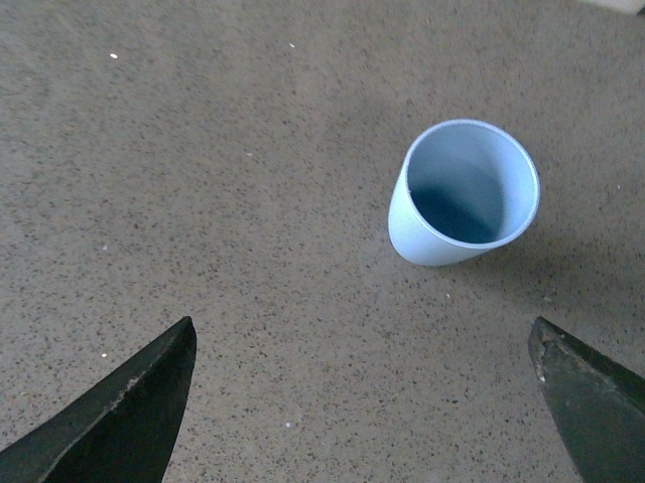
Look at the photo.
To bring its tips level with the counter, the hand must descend twenty centimetres.
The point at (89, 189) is zero centimetres above the counter.
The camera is thirty centimetres above the counter.
